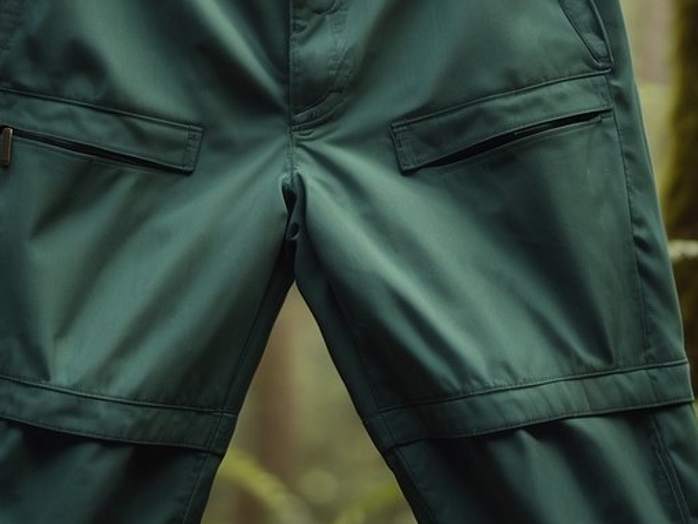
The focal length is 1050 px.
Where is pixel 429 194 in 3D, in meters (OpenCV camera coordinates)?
(0.14, -0.12, 1.93)

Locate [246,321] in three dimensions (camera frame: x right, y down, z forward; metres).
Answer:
(-0.18, 0.10, 1.88)

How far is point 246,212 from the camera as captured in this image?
6.03ft

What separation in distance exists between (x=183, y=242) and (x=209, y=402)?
0.28m

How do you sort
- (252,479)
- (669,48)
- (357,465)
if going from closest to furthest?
(669,48) < (252,479) < (357,465)

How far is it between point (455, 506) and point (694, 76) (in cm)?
215

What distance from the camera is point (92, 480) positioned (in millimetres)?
1764

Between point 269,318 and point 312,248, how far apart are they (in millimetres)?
170

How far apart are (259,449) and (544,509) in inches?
368

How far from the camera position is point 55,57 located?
1.77 metres

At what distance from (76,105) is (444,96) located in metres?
0.66

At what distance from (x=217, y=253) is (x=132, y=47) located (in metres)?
0.40

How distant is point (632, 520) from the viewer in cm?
190

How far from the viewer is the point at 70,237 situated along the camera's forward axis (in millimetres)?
1787

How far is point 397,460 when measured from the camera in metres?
1.93

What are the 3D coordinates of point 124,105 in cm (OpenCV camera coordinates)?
(-39, -27, 180)

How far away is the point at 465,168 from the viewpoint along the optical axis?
1937 millimetres

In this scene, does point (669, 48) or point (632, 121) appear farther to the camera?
point (669, 48)

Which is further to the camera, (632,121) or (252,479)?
(252,479)

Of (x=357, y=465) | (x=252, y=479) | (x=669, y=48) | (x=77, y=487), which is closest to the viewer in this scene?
(x=77, y=487)

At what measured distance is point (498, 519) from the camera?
1.93 m

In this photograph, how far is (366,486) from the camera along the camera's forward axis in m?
13.5

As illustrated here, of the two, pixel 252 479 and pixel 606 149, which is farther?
pixel 252 479
